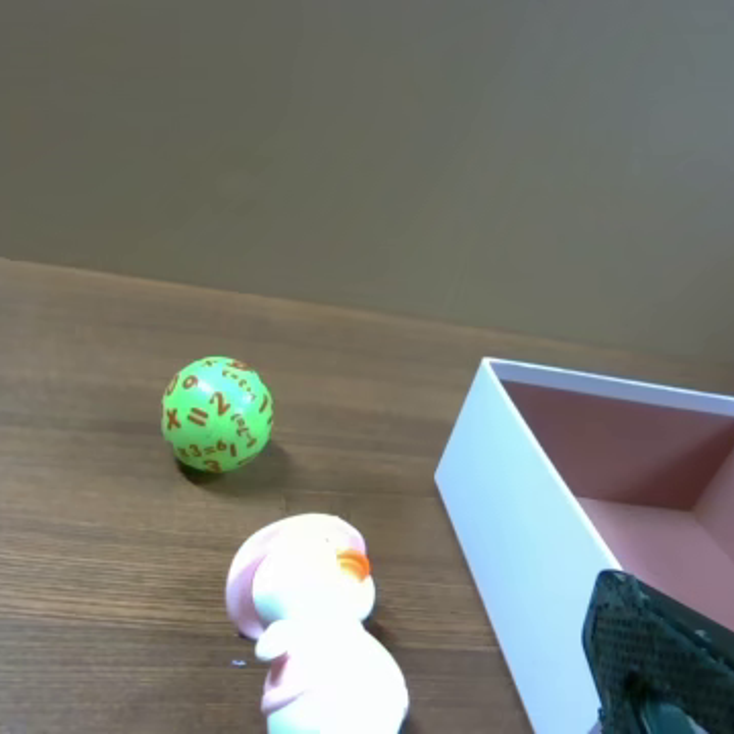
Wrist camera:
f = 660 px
In image coordinates, is the end effector's position right of the green ball?
(A) Yes
(B) No
Answer: (A) Yes
For reaching the pink hat, does the green ball go up or down in the picture?
(A) down
(B) up
Answer: (A) down
with the pink hat stationary, does the gripper need to move left to line up with it?
(A) No
(B) Yes
Answer: (A) No
